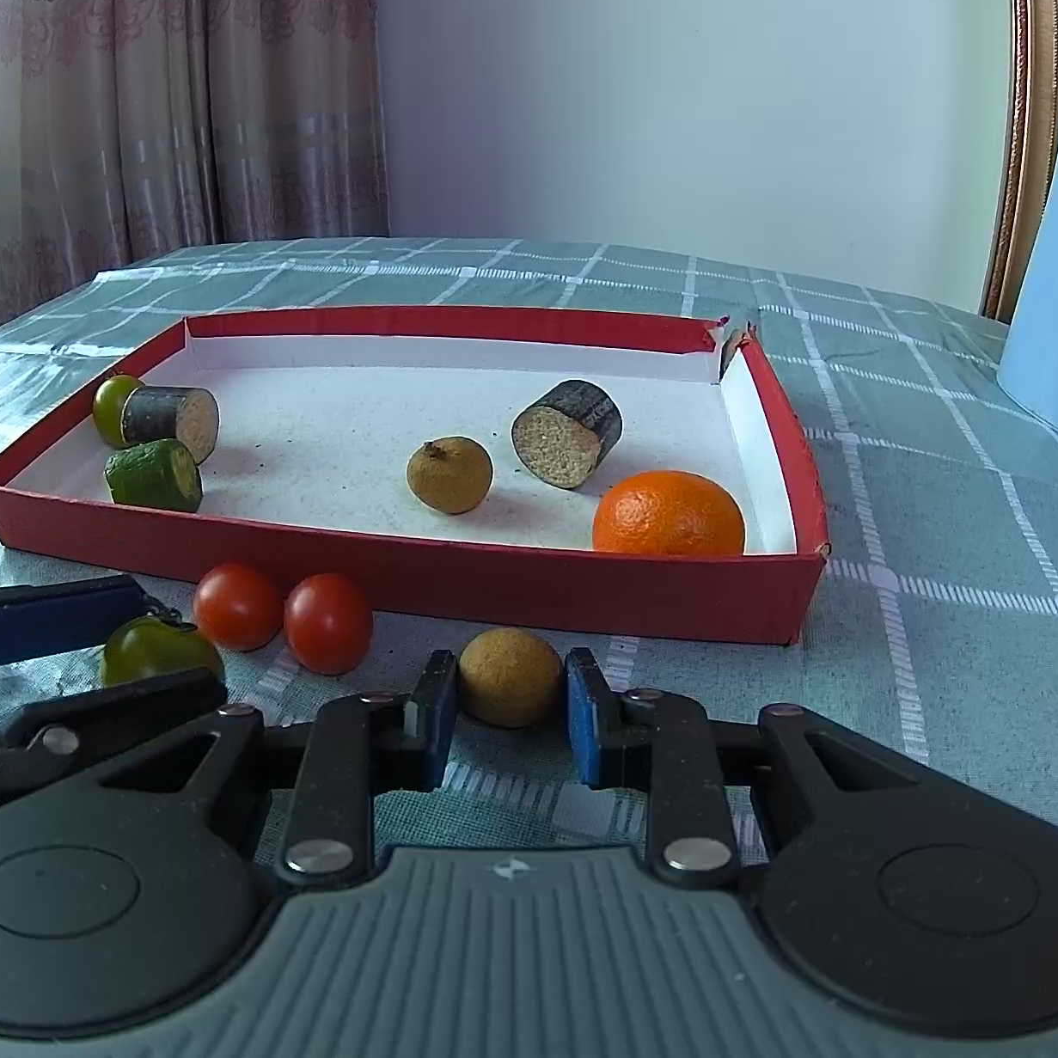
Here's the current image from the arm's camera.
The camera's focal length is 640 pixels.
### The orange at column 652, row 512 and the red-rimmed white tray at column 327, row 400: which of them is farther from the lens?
The farther one is the red-rimmed white tray.

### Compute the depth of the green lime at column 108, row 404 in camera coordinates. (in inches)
The camera is 10 in from the green lime at column 108, row 404.

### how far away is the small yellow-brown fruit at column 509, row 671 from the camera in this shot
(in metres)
The depth is 0.14 m.

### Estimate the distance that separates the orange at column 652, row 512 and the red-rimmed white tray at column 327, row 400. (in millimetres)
Just about 197 mm.

